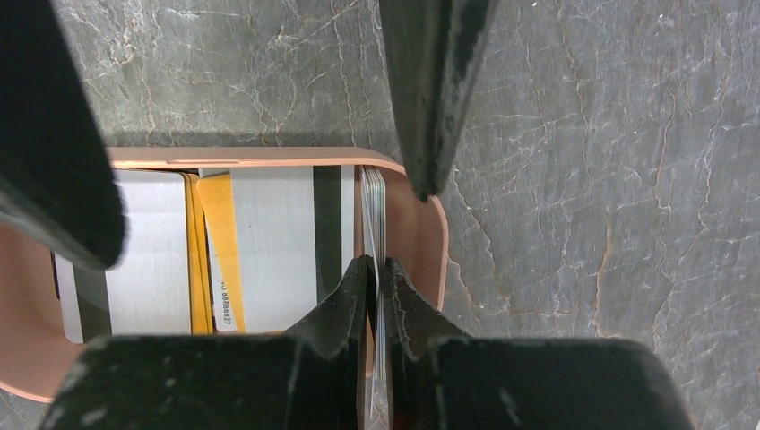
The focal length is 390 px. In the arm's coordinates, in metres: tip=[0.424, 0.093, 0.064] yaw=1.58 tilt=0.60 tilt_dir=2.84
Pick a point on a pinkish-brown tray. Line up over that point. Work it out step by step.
Pinkish-brown tray: at (38, 353)
Where the gripper would land: (358, 225)
Offset right in the picture: about -0.143 m
Offset up in the picture: about -0.047 m
Picture right, in the arm's axes = (cos(yaw), sin(yaw)) = (cos(1.58), sin(1.58)) = (-0.009, 1.000)
Picture up, in the arm's axes = (-sin(yaw), cos(yaw)) = (-1.000, -0.009)
Move = offset right * picture right + offset up * picture up = -0.143 * (-0.009, 1.000) + (-0.047) * (-1.000, -0.009) = (0.048, -0.143) m
Target = tip + move = (0.424, 0.093) + (0.048, -0.143) = (0.472, -0.050) m
Distance to move = sqrt(0.048^2 + (-0.143)^2) = 0.151 m
Lined up to begin with (within 0.02 m)? 0.151 >= 0.02, so no
